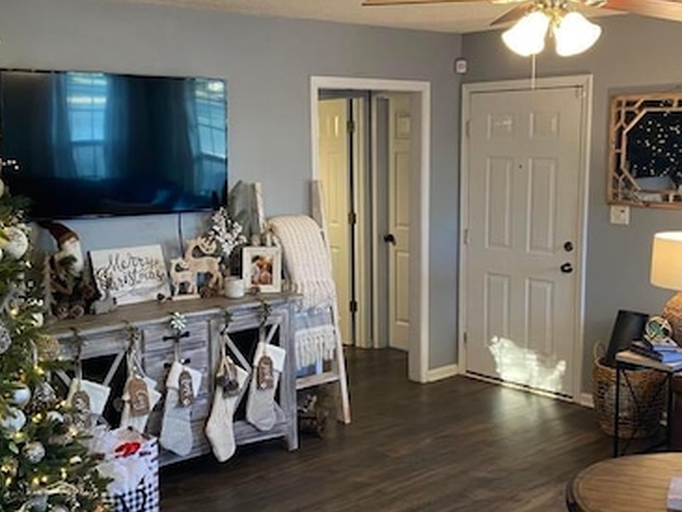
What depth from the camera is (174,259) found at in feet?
15.5

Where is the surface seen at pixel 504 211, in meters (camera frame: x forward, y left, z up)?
(5.85, -1.10, 0.30)

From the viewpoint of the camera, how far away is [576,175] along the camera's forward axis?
540cm

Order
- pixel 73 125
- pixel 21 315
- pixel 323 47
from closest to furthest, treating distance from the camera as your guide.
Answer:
pixel 21 315 → pixel 73 125 → pixel 323 47

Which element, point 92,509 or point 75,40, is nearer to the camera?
point 92,509

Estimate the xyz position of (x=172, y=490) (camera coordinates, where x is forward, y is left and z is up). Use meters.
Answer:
(4.27, 0.83, -1.16)

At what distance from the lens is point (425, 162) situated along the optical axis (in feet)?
19.5

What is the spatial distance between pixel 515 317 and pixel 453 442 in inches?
52.0

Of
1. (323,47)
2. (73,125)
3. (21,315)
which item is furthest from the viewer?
(323,47)

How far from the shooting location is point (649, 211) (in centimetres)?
504

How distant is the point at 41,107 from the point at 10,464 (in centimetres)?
188

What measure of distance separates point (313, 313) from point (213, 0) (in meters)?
1.82

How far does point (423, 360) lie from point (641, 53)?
2.46 meters

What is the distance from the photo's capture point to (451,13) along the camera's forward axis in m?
4.99

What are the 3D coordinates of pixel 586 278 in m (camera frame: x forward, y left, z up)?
(5.39, -1.53, -0.14)

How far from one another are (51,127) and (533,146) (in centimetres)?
299

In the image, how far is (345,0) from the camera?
14.8ft

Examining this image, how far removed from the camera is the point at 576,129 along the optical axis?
538 centimetres

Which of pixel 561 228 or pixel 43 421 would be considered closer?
pixel 43 421

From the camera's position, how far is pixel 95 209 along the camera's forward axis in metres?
4.42

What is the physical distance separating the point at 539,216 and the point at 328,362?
1.67 m

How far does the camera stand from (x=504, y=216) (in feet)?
19.2

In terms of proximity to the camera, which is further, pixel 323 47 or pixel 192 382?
pixel 323 47
